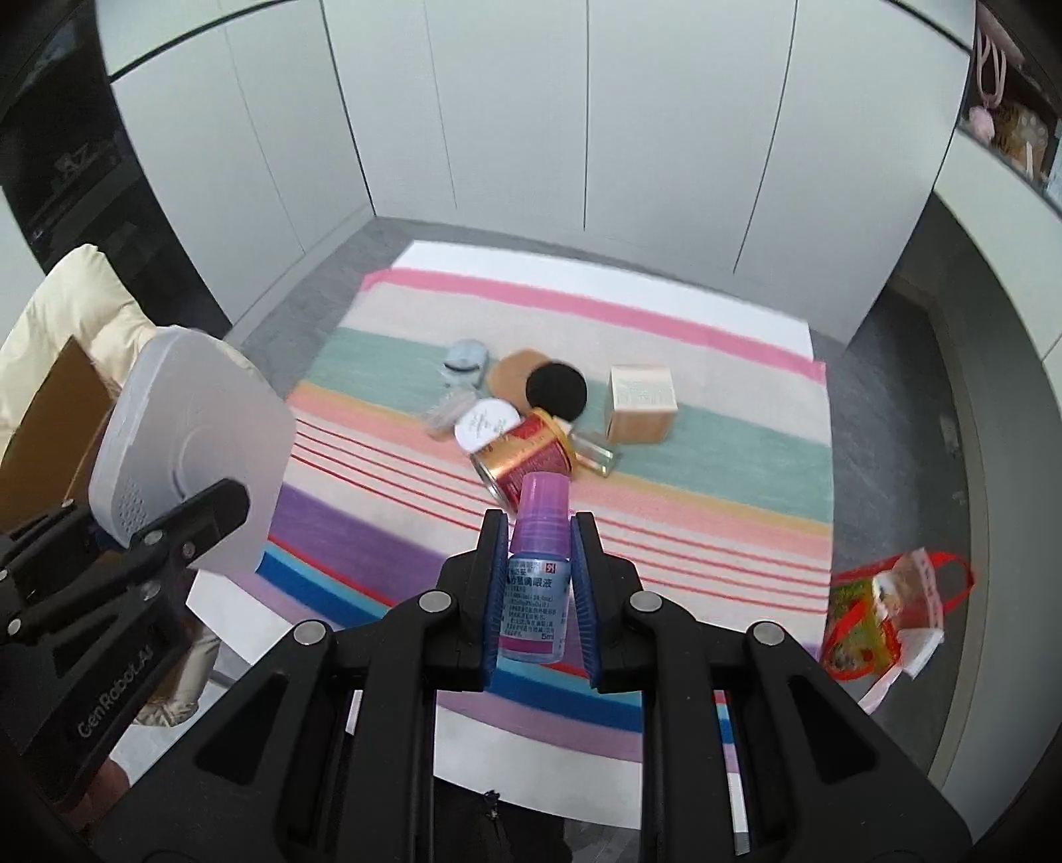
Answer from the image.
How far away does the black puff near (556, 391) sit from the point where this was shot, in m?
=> It's about 0.349 m away.
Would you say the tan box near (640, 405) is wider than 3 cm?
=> Yep.
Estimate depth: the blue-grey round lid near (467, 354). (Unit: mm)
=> It's about 388 mm away.
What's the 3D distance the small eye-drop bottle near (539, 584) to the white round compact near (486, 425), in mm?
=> approx 247 mm
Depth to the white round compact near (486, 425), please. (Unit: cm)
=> It's about 34.3 cm away.
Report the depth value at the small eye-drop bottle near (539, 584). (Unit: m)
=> That's 0.103 m.
